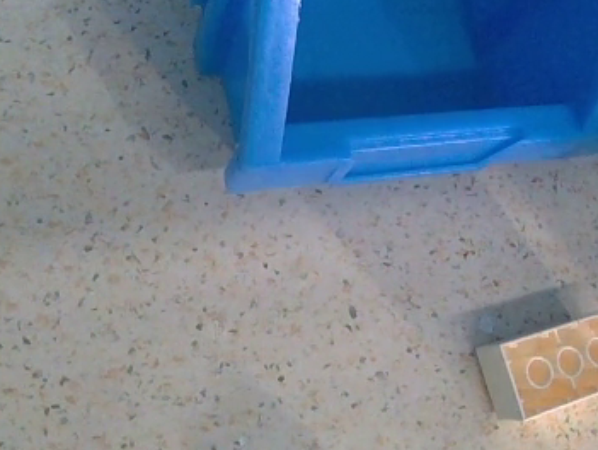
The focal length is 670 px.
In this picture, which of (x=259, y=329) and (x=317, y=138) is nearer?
(x=317, y=138)

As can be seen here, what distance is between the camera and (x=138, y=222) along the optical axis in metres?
0.263

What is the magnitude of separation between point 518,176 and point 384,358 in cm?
11.4

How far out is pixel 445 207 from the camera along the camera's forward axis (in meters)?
0.304

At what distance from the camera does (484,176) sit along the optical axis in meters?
0.315

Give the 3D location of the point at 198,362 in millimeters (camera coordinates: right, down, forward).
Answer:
(-39, 53, 256)

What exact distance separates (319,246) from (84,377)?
10.6 centimetres

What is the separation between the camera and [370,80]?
0.305 meters

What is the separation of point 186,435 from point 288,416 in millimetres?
40

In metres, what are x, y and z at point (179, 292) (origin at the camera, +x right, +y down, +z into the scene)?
(-0.047, 0.026, 0.261)

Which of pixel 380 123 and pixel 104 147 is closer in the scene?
pixel 380 123

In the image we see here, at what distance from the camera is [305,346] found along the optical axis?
27.0 centimetres

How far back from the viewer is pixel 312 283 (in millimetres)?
277

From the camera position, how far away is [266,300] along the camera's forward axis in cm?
27.0

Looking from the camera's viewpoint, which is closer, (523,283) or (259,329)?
(259,329)

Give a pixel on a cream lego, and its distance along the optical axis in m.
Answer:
(557, 363), 0.278 m

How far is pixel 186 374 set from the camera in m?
0.254

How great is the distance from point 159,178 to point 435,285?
0.128 m
